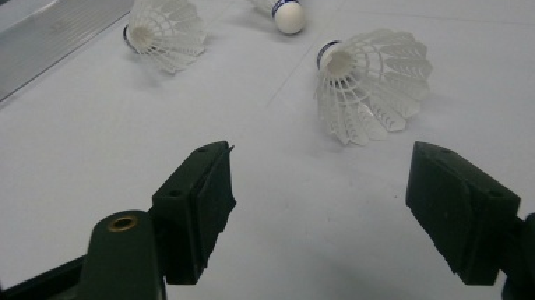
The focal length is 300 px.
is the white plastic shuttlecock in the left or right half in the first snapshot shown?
Right
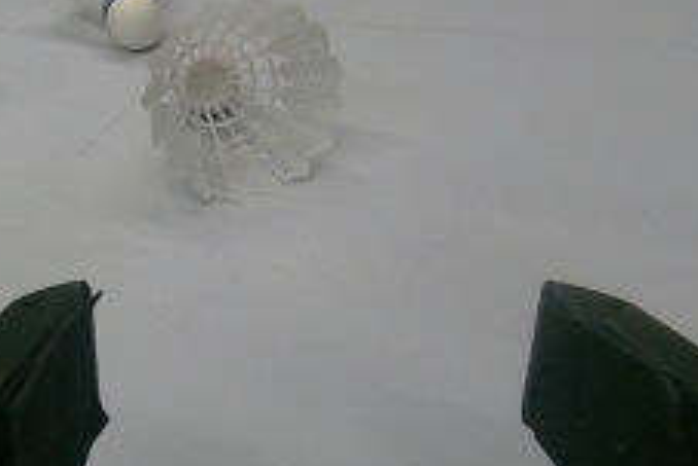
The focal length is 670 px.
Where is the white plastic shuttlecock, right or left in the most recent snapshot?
Left
